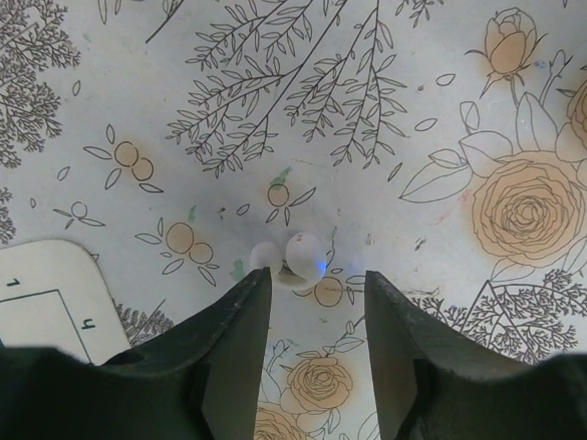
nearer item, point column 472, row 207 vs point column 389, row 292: Point column 389, row 292
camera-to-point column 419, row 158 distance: 14.7 cm
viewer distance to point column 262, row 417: 18.8 cm
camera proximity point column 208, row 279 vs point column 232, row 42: Point column 232, row 42
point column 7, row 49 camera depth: 16.1 cm
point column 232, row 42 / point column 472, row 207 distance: 10.0 cm
